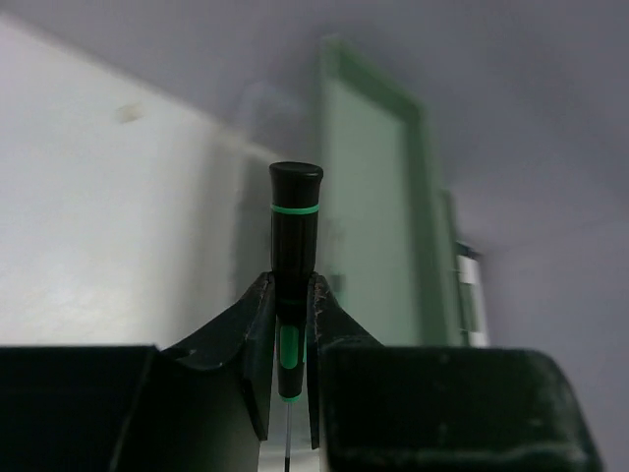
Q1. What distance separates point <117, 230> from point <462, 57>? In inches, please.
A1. I get 17.9 in.

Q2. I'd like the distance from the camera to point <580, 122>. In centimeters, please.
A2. I'd say 56.0 cm.

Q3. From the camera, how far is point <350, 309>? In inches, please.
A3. The depth is 14.3 in.

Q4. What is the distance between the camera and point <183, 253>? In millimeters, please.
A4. It's about 485 mm away.

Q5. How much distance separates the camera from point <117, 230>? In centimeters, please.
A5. The camera is 44.0 cm from point <117, 230>.

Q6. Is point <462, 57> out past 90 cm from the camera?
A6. No

